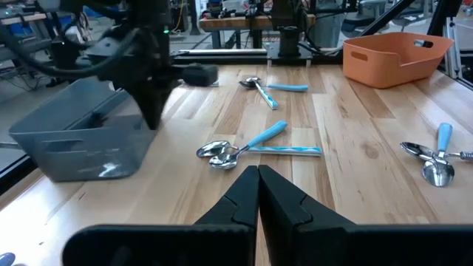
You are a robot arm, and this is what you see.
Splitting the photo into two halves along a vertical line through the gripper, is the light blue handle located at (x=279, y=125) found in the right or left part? right
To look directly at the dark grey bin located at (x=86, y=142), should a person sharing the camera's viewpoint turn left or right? left
